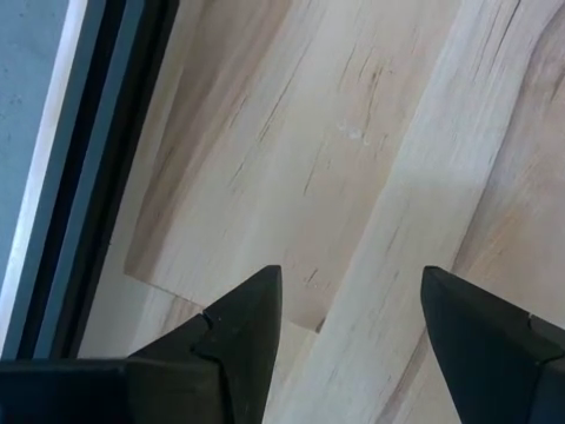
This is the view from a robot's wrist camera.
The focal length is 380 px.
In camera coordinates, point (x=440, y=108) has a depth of 133 mm.
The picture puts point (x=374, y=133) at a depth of 139 mm.
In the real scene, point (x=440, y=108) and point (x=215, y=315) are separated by 107 mm, point to point.
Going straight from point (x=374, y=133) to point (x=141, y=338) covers 132 mm.
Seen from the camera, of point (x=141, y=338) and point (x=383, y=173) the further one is point (x=141, y=338).
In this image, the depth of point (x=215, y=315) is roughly 75 mm.
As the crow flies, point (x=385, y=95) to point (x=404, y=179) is 31 mm.
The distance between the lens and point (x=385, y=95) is 136 mm.
